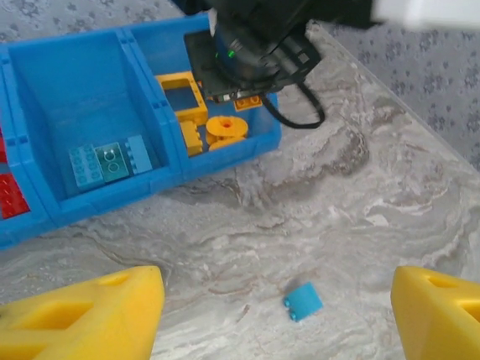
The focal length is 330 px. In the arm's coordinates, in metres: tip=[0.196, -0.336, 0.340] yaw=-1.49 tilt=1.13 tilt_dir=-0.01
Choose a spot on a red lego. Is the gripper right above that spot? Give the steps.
Red lego: at (13, 206)
Going straight down, the gripper lands: below the picture
Error right in the picture ~ -0.263 m
Error up in the picture ~ 0.167 m
Picture right, in the arm's axes = (cos(yaw), sin(yaw)) = (cos(-1.49), sin(-1.49)) = (0.081, -0.997)
Picture up, in the arm's axes = (-sin(yaw), cos(yaw)) = (0.997, 0.081)
Move = error right * picture right + error up * picture up = -0.263 * (0.081, -0.997) + 0.167 * (0.997, 0.081) = (0.145, 0.276) m
Goal = tip + move = (0.196, -0.336) + (0.145, 0.276) = (0.341, -0.060) m
Distance to move = sqrt(0.145**2 + 0.276**2) = 0.312 m
Lined up (within 0.02 m)? 0.312 >= 0.02, so no
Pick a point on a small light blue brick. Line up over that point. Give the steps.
Small light blue brick: at (88, 174)
Going straight down, the gripper lands: below the picture
Error right in the picture ~ -0.196 m
Error up in the picture ~ 0.220 m
Picture right, in the arm's axes = (cos(yaw), sin(yaw)) = (cos(-1.49), sin(-1.49)) = (0.081, -0.997)
Picture up, in the arm's axes = (-sin(yaw), cos(yaw)) = (0.997, 0.081)
Move = error right * picture right + error up * picture up = -0.196 * (0.081, -0.997) + 0.220 * (0.997, 0.081) = (0.203, 0.213) m
Goal = tip + move = (0.196, -0.336) + (0.203, 0.213) = (0.399, -0.123) m
Distance to move = sqrt(0.203**2 + 0.213**2) = 0.294 m
Lined up to begin with (within 0.02 m)? 0.294 >= 0.02, so no
